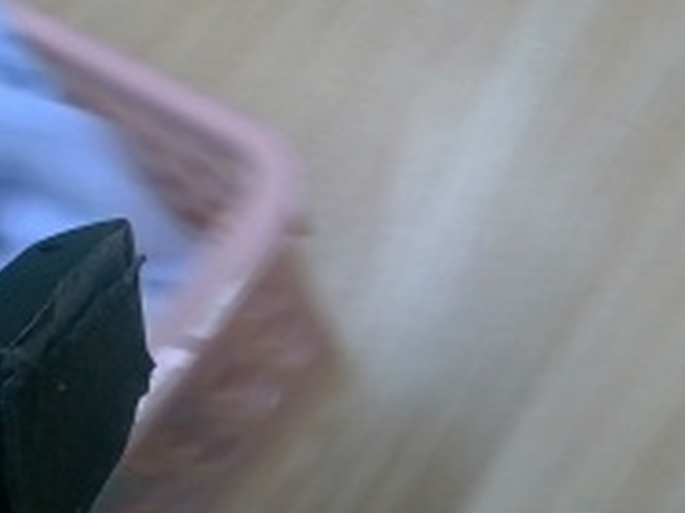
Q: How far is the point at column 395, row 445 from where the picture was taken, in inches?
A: The depth is 8.2 in.
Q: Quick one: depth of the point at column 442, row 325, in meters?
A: Maybe 0.224 m.
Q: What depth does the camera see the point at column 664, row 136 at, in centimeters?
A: 23.7 cm or so.
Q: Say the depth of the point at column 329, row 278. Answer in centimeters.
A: 24.1 cm or so.
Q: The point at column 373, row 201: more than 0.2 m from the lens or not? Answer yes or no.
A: Yes
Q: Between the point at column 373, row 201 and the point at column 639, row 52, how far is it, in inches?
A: About 4.0 in, straight-line.
